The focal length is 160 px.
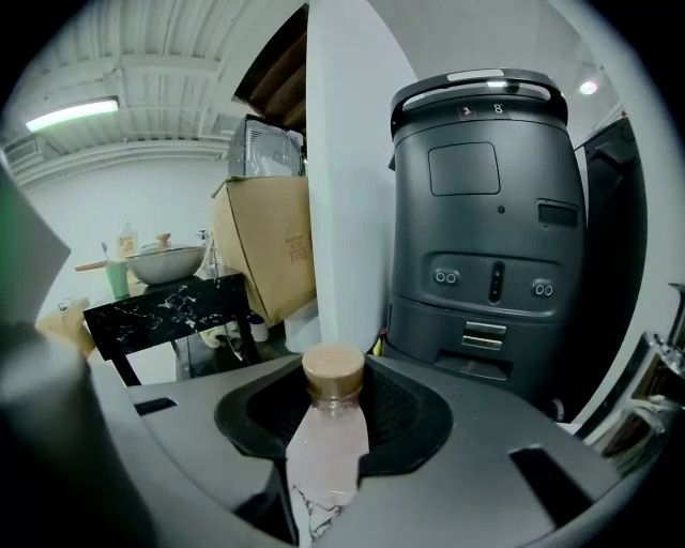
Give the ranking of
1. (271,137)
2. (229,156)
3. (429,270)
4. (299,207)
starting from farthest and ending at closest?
(229,156)
(271,137)
(299,207)
(429,270)

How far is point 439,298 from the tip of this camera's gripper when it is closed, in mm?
368

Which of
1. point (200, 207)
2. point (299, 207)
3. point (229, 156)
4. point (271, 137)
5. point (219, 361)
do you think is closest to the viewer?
point (299, 207)

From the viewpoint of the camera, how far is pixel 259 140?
96.7 centimetres

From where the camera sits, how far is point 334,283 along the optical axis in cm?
50.9

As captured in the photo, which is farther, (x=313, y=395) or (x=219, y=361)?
(x=219, y=361)

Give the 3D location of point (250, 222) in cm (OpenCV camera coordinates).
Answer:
(-25.7, -14.9, 41.6)

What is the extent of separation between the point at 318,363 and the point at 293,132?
1.757 meters

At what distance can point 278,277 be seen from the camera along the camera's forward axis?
1.666 feet

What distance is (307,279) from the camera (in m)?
0.583

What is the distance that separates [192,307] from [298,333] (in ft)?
1.861

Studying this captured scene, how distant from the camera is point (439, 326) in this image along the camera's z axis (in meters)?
0.377

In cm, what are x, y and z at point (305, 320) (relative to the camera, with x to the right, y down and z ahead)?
(-18.9, 24.6, 83.3)

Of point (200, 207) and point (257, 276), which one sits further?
point (200, 207)

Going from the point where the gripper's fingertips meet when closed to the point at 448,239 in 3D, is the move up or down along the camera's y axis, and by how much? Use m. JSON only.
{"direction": "up", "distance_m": 0.135}

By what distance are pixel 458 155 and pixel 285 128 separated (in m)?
1.493

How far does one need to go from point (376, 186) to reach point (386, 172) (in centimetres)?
15.0

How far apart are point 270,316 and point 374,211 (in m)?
0.562

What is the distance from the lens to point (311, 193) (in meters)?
0.486

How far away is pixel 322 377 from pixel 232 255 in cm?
57.2

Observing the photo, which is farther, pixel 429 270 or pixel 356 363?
pixel 429 270

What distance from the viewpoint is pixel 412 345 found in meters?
0.443

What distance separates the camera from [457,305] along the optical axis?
1.123 feet

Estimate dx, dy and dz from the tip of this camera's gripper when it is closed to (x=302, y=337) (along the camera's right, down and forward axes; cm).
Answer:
(-20.8, 29.9, 74.6)

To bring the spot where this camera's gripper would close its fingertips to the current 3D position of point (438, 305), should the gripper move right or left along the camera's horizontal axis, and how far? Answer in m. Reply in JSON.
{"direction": "right", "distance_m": 0.255}

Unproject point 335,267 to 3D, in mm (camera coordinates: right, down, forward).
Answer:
(-18, -23, 503)

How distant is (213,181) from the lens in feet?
6.634
